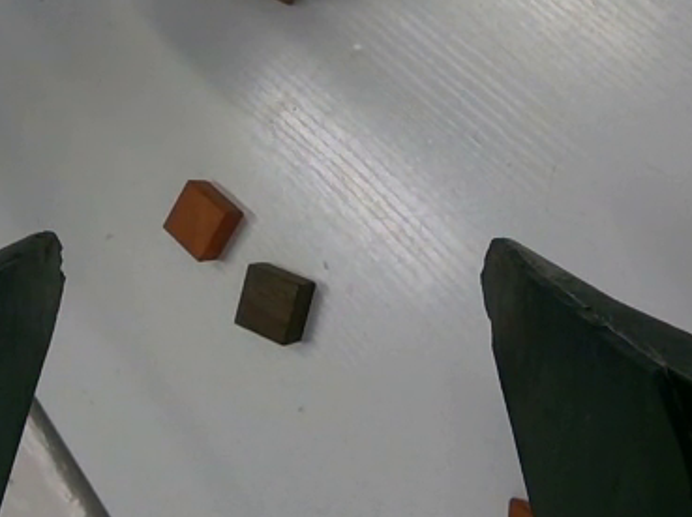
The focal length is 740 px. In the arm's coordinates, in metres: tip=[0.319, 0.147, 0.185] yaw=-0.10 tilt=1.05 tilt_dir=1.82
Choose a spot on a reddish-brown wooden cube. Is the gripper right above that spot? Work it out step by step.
Reddish-brown wooden cube: pixel (203, 220)
Spot straight below the gripper: (508, 238)
Error right in the picture: about -0.142 m
Error up in the picture: about 0.007 m
Picture right, in the arm's axes = (cos(yaw), sin(yaw)) = (cos(-0.10), sin(-0.10)) = (0.995, -0.100)
Picture up, in the arm's axes = (-sin(yaw), cos(yaw)) = (0.100, 0.995)
Move = error right * picture right + error up * picture up = -0.142 * (0.995, -0.100) + 0.007 * (0.100, 0.995) = (-0.141, 0.021) m
Target = tip + move = (0.319, 0.147) + (-0.141, 0.021) = (0.178, 0.168) m
Length of the move = sqrt((-0.141)^2 + 0.021^2) = 0.143 m
Lined up (within 0.02 m)? 0.143 >= 0.02, so no
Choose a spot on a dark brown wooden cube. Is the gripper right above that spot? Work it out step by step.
Dark brown wooden cube: pixel (274, 300)
Spot straight below the gripper: (508, 238)
Error right in the picture: about -0.103 m
Error up in the picture: about -0.029 m
Picture right, in the arm's axes = (cos(yaw), sin(yaw)) = (cos(-0.10), sin(-0.10)) = (0.995, -0.100)
Picture up, in the arm's axes = (-sin(yaw), cos(yaw)) = (0.100, 0.995)
Move = error right * picture right + error up * picture up = -0.103 * (0.995, -0.100) + (-0.029) * (0.100, 0.995) = (-0.105, -0.019) m
Target = tip + move = (0.319, 0.147) + (-0.105, -0.019) = (0.214, 0.128) m
Length of the move = sqrt((-0.105)^2 + (-0.019)^2) = 0.107 m
Lined up (within 0.02 m)? 0.107 >= 0.02, so no
